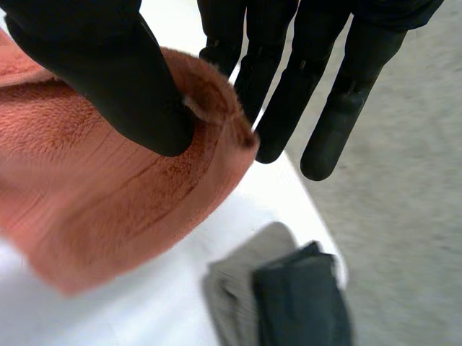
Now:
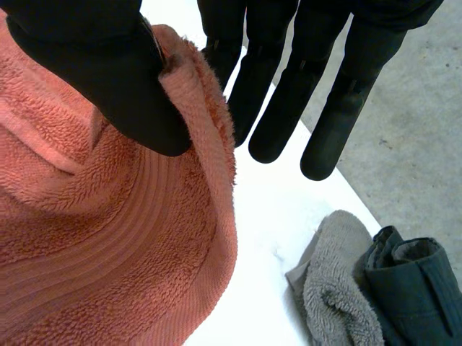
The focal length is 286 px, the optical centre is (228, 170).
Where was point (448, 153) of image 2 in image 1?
[394, 186]
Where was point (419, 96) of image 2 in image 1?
[376, 132]
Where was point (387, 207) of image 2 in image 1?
[340, 224]
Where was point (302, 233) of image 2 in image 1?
[237, 235]
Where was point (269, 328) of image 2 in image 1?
[179, 297]
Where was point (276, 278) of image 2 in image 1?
[197, 264]
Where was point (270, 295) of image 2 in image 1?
[187, 275]
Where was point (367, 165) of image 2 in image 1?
[328, 184]
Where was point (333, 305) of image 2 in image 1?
[226, 290]
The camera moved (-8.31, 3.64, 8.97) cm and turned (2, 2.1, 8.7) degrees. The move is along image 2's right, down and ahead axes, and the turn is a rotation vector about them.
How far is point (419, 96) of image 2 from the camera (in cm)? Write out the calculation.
Same point in image 1: (376, 132)
Lens distortion: small
Without the rotation = (376, 132) rotated by (-2, -2.1, -8.7) degrees = (356, 122)
Parallax in x = 356 − 419 = -63 px
Pixels from centre = 356 − 228 = 128 px
Depth = (focal length × move right − pixels from centre × move ahead) / parallax = (286 × (-8.31) − 128 × 8.97) / (-63) = (-2376.66 − 1148.16) / (-63) = -3524.82 / (-63) = 55.9 cm
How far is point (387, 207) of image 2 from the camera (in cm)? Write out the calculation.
Same point in image 1: (340, 224)
Lens distortion: small
Without the rotation = (340, 224) rotated by (-2, -2.1, -8.7) degrees = (336, 217)
Parallax in x = 336 − 387 = -51 px
Pixels from centre = 336 − 228 = 108 px
Depth = (focal length × move right − pixels from centre × move ahead) / parallax = (286 × (-8.31) − 108 × 8.97) / (-51) = (-2376.66 − 968.76) / (-51) = -3345.42 / (-51) = 65.6 cm
